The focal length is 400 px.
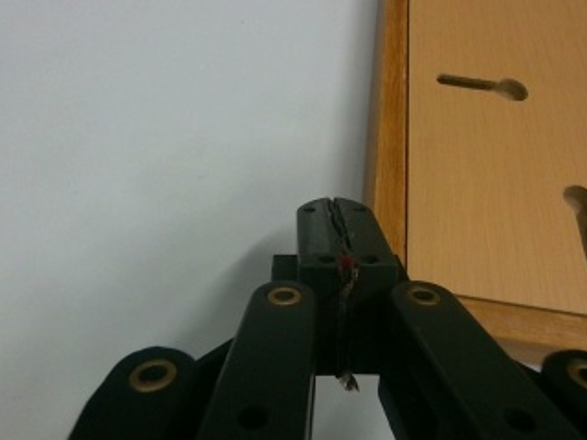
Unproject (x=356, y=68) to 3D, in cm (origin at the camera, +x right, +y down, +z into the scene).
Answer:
(2.7, -6.3, 16.7)

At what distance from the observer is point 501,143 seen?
0.15m

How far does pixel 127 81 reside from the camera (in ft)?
0.52

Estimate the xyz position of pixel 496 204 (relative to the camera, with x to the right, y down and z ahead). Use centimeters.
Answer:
(6.9, -0.5, 13.6)

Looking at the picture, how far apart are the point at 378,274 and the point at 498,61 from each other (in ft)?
0.47

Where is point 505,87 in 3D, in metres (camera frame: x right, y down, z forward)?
(0.090, -0.056, 0.167)

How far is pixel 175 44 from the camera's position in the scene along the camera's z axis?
16.9 centimetres

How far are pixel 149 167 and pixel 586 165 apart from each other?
6.22 inches

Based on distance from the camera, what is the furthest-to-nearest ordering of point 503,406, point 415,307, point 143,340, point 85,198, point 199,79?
point 199,79
point 85,198
point 143,340
point 415,307
point 503,406

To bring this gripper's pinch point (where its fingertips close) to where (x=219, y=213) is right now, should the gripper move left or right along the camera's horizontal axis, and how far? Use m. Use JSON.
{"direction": "left", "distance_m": 0.034}

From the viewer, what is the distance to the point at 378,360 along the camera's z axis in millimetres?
77

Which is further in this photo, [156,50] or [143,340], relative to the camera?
[156,50]

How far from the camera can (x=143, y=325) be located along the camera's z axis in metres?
0.11

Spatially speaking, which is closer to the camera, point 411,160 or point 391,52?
point 411,160

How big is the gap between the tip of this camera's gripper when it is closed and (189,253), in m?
0.04

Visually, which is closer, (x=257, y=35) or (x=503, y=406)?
(x=503, y=406)

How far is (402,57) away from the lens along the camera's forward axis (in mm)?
166

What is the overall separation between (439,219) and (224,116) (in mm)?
86

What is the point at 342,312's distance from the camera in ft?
0.24

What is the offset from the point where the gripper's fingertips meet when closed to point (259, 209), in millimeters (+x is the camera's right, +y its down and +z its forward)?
(-21, -11, 17)

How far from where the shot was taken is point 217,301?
4.52 inches

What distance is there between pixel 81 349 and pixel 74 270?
2.4cm

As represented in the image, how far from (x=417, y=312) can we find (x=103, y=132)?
5.02 inches

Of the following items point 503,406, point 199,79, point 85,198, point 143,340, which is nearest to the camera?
point 503,406

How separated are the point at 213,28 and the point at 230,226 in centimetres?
10.0

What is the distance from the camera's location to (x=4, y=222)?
0.12 meters

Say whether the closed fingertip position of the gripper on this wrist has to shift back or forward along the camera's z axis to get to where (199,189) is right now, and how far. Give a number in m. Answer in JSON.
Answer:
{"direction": "forward", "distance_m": 0.020}
